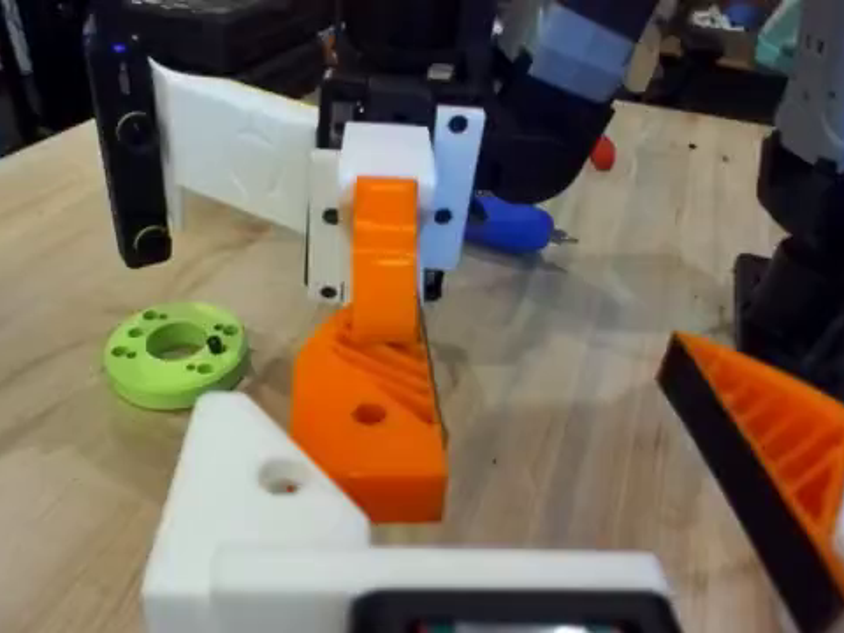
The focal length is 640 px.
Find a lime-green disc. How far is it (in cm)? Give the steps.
Position in the image: (178, 350)
Opposite edges: (104, 356), (247, 356)
Size in the image = 247 - 104 = 143 px
Real size: about 8.7 cm
Distance from the camera = focal length * real size / size in the image = 640 * 8.7 / 143 = 38.9 cm
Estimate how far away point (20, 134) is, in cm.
206.1
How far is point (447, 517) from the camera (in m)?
0.336
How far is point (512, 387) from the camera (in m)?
0.418
